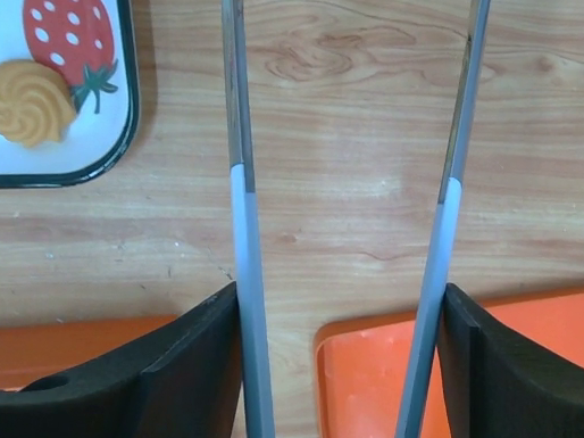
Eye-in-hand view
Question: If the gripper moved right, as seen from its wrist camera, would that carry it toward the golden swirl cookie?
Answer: no

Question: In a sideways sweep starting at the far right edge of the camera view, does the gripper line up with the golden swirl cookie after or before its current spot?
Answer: after

